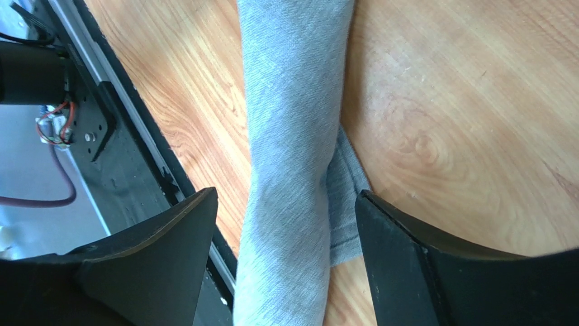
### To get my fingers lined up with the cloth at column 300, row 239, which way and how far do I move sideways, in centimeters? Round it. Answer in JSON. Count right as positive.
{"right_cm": 1}

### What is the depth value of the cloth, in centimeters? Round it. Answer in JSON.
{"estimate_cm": 16}

